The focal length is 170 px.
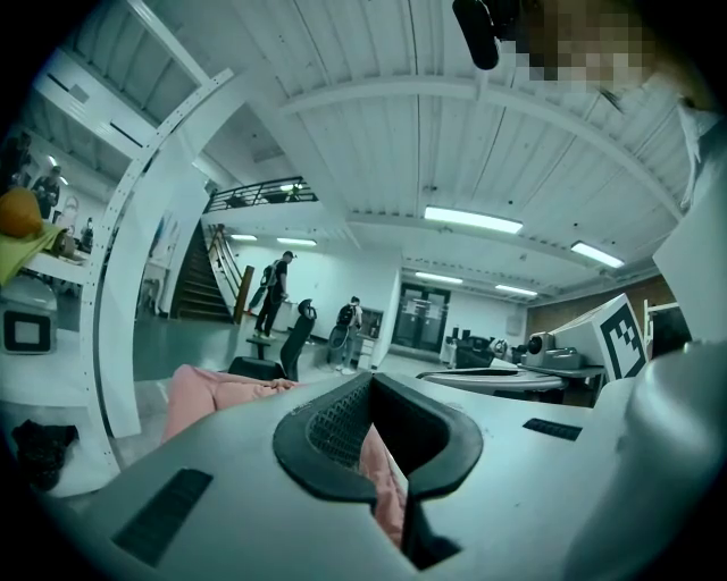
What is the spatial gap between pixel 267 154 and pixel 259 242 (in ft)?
8.409

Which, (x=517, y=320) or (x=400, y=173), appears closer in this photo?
(x=400, y=173)

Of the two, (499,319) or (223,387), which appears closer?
(223,387)

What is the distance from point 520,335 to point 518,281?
1669 mm

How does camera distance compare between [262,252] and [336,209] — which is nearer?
[336,209]

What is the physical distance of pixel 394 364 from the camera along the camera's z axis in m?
4.073

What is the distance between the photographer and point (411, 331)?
4.942m

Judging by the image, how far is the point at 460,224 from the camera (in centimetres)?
233.5

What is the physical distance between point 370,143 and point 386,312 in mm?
3067

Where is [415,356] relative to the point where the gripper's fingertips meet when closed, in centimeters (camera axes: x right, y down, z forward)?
(136.6, 193.5, 467.7)

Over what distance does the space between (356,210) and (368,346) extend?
2591 mm

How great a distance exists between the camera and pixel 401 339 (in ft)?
16.221

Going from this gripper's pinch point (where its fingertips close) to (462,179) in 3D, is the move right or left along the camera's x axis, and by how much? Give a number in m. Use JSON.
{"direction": "right", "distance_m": 1.125}

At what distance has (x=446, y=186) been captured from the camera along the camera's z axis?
6.246 ft

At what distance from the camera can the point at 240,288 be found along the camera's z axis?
3.208 metres

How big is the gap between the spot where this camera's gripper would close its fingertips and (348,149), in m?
2.321

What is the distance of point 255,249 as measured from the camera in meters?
4.526

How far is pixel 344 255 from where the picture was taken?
4.186 metres

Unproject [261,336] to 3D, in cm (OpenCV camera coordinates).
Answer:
(-195.0, 86.2, 280.4)

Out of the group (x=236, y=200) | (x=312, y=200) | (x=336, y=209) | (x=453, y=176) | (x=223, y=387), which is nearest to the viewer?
(x=223, y=387)

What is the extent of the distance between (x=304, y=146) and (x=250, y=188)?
345.6 cm

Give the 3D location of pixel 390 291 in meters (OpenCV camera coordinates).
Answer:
(0.490, 0.035, 3.850)

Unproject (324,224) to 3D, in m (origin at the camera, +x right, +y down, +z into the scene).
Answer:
(-1.003, -1.493, 3.713)

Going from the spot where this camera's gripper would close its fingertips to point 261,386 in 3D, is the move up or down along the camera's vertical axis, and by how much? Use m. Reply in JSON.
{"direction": "down", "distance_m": 0.246}

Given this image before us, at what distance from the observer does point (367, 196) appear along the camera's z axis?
2517 millimetres

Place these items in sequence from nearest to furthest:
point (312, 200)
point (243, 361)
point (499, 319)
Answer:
1. point (243, 361)
2. point (312, 200)
3. point (499, 319)

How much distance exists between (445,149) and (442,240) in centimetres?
198.5
